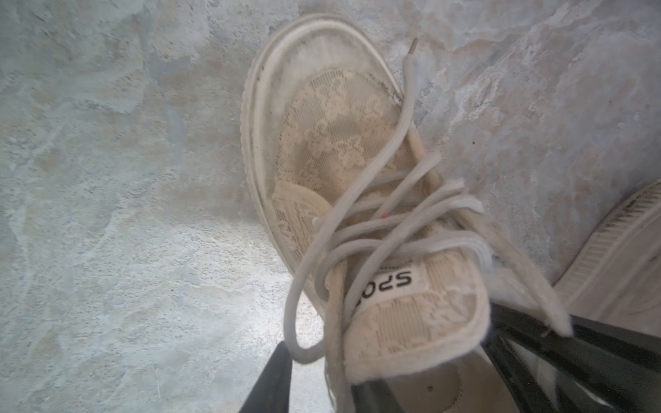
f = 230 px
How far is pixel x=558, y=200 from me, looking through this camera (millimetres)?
Looks like 181 millimetres.

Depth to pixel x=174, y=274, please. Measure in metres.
The camera is 0.147 metres from pixel x=174, y=274.

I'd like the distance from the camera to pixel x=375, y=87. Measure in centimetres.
Approximately 14.4 centimetres.

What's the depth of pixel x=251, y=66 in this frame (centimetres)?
The depth is 13.7 centimetres.

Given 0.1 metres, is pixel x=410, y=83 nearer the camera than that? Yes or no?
No.

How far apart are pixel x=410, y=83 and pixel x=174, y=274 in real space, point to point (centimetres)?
Approximately 18.6 centimetres.

